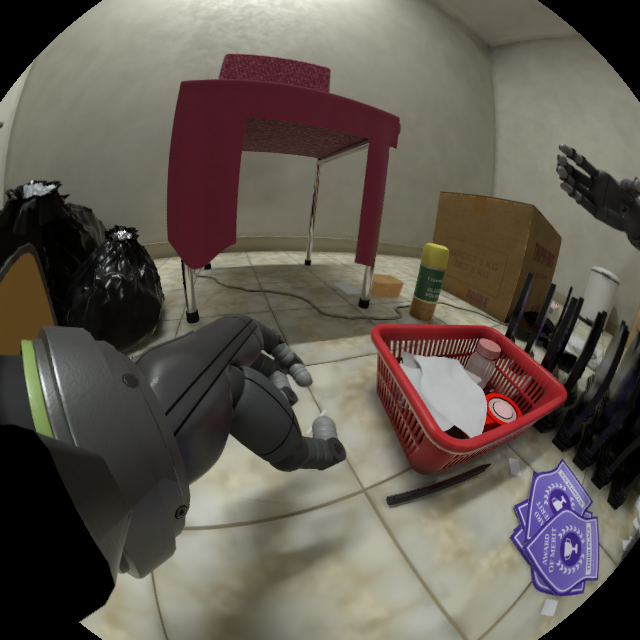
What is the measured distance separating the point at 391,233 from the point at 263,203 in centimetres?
81.5

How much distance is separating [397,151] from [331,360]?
1424 mm

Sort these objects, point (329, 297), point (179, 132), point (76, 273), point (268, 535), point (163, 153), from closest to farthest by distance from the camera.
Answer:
point (268, 535)
point (179, 132)
point (76, 273)
point (329, 297)
point (163, 153)

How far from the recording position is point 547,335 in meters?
0.458

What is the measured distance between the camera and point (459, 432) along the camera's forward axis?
213 millimetres

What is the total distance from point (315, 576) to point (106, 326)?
0.411 metres

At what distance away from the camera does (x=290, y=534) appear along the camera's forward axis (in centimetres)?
12.9

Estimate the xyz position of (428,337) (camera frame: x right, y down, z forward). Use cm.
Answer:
(15.3, 2.5, 30.4)

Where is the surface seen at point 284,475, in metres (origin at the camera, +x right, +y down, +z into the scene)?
(-0.033, 0.145, 0.182)

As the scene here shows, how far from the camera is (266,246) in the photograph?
1.137 m

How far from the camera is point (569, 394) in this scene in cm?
23.8

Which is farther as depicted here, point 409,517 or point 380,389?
point 380,389

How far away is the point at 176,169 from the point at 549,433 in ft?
2.372

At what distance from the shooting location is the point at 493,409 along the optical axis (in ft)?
0.771

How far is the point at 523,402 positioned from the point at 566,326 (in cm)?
13.5

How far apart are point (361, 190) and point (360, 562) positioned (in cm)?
143.3

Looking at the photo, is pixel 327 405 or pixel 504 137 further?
pixel 504 137

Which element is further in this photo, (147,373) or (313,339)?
(313,339)

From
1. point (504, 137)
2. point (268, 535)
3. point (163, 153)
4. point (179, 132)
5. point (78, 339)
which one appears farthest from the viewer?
point (504, 137)

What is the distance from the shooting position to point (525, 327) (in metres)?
0.489

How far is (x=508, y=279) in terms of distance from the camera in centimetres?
54.7

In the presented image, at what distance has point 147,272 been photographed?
375mm

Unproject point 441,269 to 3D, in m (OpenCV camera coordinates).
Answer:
(0.271, -0.112, 0.463)
